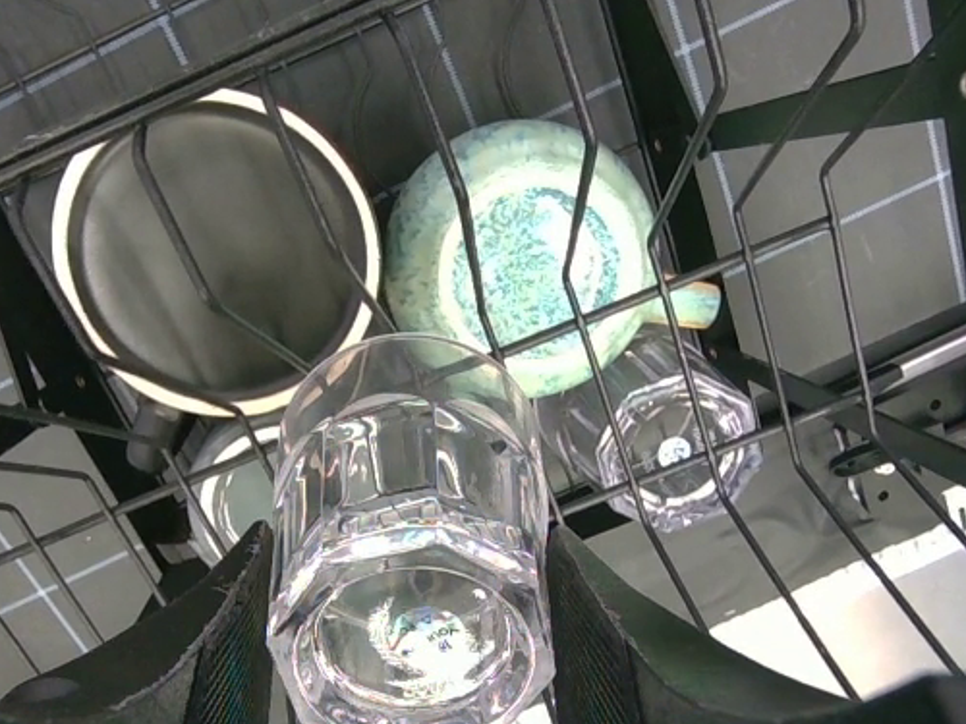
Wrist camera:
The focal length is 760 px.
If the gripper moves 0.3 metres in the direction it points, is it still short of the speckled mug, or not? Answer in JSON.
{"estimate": false}
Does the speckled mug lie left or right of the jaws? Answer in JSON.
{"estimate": "right"}
